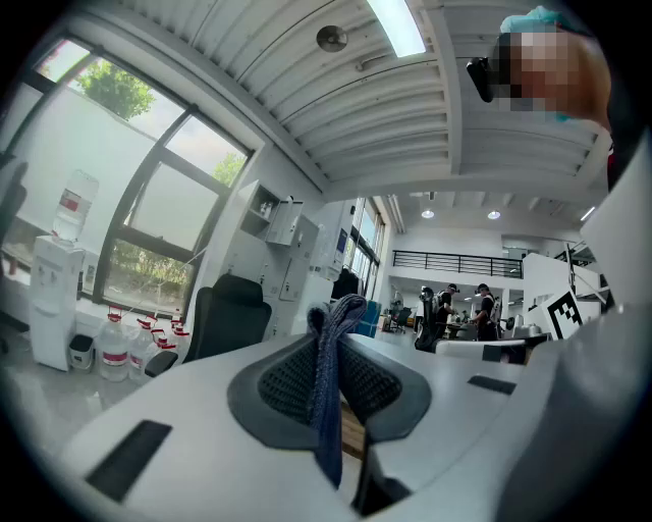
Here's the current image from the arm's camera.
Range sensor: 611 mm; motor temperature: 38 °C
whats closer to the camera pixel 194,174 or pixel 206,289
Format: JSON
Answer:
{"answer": "pixel 206,289"}
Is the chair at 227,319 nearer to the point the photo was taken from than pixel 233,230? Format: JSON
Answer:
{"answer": true}
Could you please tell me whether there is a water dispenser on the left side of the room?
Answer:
Yes, there is a white water dispenser on the left side of the room.
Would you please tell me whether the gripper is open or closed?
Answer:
The gripper is closed, with its fingers pinching a blue cloth.
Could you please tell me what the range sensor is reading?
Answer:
The range sensor is reading 611 mm.
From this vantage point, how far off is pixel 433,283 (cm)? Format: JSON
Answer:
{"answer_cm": 646.8}
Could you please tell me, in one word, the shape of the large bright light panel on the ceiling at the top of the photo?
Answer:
Rectangular
